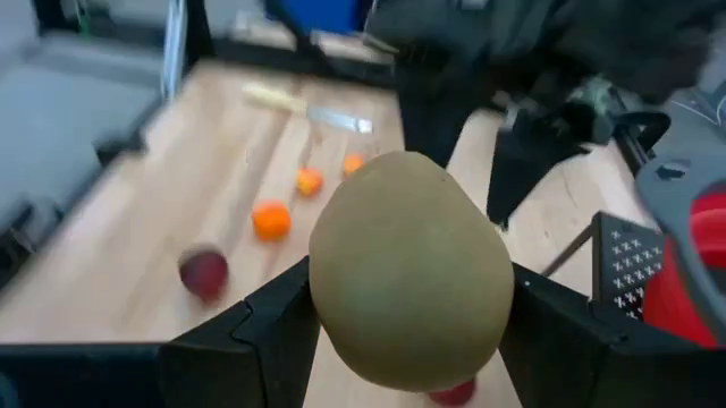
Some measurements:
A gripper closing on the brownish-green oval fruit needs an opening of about 0.04 m.
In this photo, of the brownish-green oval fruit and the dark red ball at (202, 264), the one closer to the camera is the brownish-green oval fruit.
